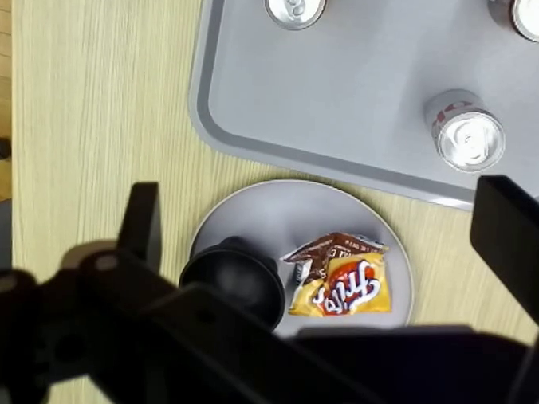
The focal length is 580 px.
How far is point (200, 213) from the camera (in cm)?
70.8
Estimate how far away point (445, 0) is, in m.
0.573
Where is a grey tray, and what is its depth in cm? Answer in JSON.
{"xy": [310, 96], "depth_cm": 63.4}
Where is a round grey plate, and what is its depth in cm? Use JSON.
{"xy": [282, 212], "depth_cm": 67.8}
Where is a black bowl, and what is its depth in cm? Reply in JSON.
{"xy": [229, 268], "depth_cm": 69.5}
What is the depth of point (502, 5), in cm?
49.8
